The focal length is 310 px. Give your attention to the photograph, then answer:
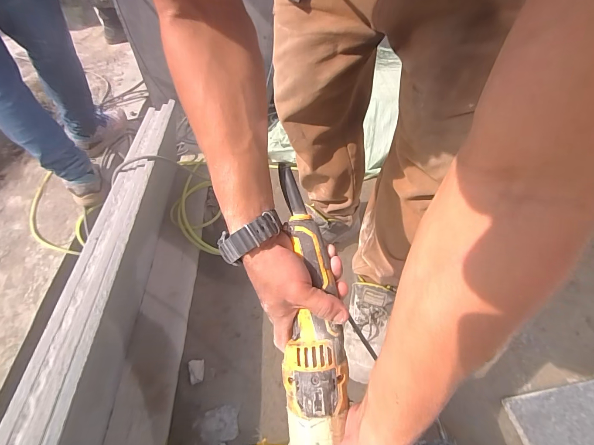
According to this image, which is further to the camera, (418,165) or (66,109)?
(66,109)

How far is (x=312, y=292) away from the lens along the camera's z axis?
30.3 cm

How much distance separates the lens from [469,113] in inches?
14.54

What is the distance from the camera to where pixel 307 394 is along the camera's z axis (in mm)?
300

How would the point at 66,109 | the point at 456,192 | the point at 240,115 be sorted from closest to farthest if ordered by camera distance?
the point at 456,192, the point at 240,115, the point at 66,109

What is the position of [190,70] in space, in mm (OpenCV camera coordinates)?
(-96, -138, 278)

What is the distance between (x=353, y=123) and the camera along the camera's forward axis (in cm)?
62.2

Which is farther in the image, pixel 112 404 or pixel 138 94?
pixel 138 94

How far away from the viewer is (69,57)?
94.0cm

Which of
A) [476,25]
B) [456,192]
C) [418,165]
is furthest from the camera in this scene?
[418,165]

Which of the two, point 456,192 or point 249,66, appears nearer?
point 456,192

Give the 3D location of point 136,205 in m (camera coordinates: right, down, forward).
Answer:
(-0.327, -0.035, 0.629)

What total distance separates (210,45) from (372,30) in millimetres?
263

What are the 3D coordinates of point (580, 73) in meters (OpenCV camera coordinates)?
(0.116, -0.061, 0.130)

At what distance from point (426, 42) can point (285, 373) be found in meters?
0.404

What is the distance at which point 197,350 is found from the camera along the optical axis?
703mm

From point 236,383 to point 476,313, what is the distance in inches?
23.22

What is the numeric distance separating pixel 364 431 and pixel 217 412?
452 mm

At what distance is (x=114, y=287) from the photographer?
52.0 centimetres

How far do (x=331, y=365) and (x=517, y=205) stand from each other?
0.712 ft

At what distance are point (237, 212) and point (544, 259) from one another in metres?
0.234

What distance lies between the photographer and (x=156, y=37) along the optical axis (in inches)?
44.65

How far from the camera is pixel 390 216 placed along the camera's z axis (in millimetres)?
560
